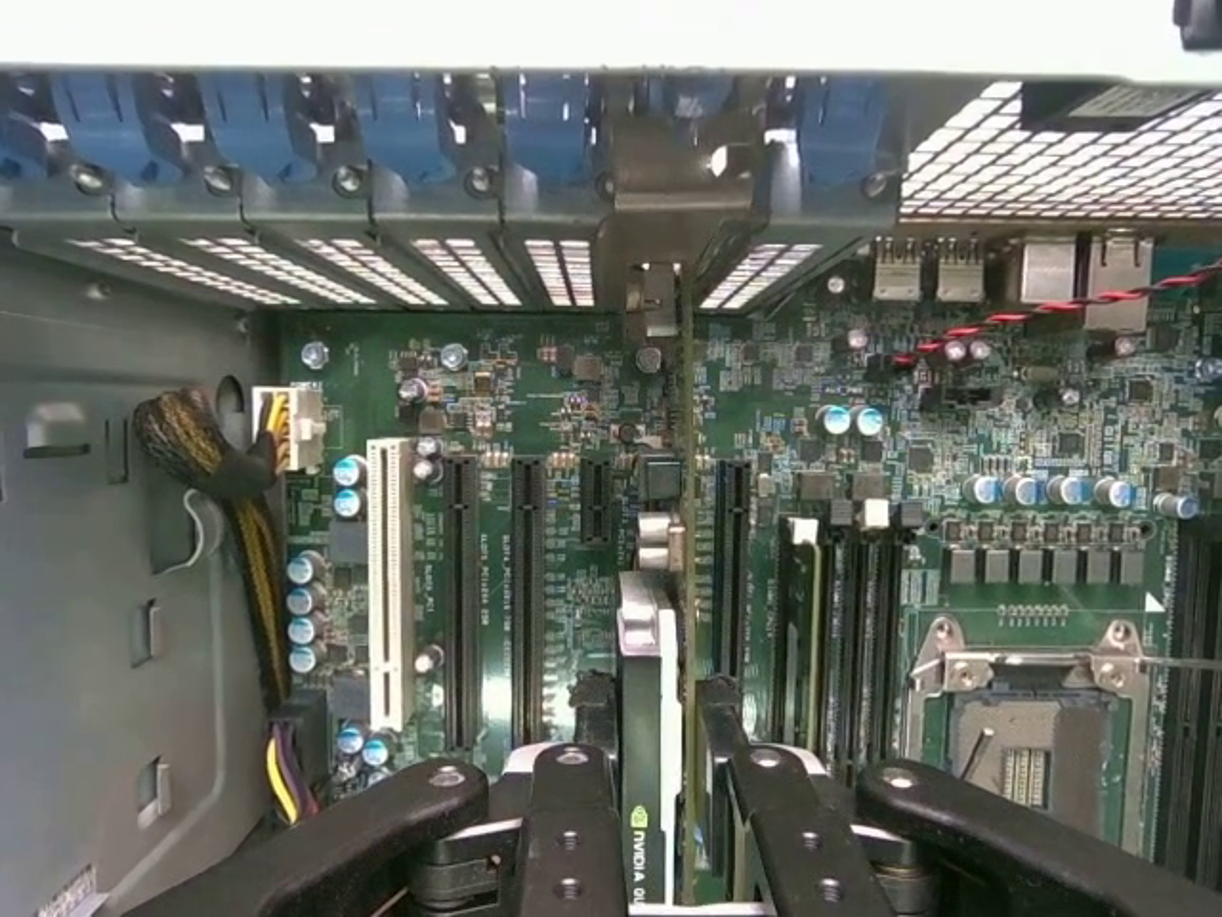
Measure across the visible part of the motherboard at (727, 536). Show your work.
Actual size ≈ 27.7 cm
Edges: (287, 504), (1176, 569)
Size in pixels = √((1176 - 287)² + (569 - 504)²) = 891 px
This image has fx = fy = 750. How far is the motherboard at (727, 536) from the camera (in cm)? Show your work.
Depth = focal length · actual size / size in pixels = 750 · 27.7 / 891 = 23.3 cm
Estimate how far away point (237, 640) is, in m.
0.216
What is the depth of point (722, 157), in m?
0.114
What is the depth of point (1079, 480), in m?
0.228
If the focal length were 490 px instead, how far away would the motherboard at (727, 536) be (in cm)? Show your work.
Depth = focal length · actual size / size in pixels = 490 · 27.7 / 891 = 15.2 cm
